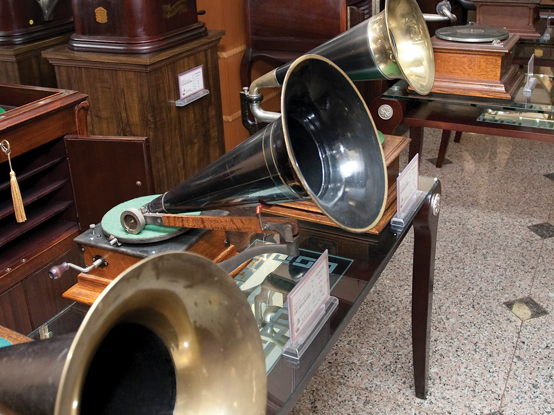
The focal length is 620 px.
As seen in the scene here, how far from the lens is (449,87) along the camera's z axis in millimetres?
2411

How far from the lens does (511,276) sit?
2.70 meters

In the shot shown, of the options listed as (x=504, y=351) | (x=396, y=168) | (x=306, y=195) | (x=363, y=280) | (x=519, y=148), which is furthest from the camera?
(x=519, y=148)

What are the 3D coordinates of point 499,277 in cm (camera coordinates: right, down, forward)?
(95, 28, 270)

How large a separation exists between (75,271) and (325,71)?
0.75m

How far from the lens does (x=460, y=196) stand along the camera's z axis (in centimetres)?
342

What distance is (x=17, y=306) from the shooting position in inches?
63.1

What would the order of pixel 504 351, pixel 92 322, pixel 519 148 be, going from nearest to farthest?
pixel 92 322 → pixel 504 351 → pixel 519 148

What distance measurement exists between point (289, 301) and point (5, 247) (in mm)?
887

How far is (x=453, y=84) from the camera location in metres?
2.40

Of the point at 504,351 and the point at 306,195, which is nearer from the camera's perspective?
the point at 306,195

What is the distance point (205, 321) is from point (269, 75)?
0.89m

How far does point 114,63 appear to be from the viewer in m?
2.46

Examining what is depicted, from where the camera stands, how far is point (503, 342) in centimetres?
233

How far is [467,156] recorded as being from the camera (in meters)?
3.99

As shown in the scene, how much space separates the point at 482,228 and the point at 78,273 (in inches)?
87.3

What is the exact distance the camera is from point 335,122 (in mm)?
1375

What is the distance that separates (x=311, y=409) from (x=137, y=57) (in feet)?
4.83

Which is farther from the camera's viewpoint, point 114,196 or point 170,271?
point 114,196

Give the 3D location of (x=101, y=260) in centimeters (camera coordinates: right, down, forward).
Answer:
(-37, 11, 131)

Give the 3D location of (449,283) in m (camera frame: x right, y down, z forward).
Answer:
(0.72, 0.31, 2.67)

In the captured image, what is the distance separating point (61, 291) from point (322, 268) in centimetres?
86

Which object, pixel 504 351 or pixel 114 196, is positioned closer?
pixel 114 196
